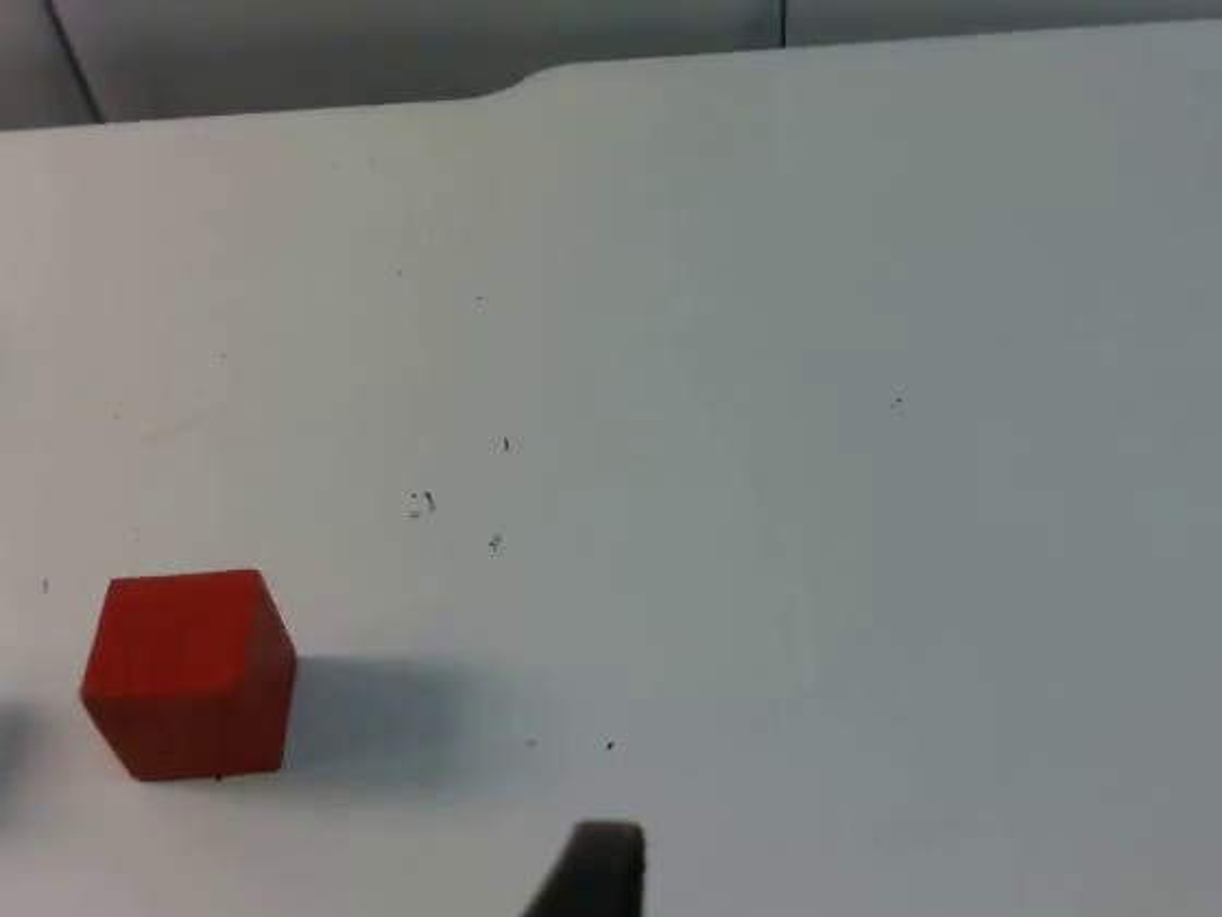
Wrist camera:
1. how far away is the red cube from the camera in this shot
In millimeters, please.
About 421 mm
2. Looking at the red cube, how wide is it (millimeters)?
About 71 mm
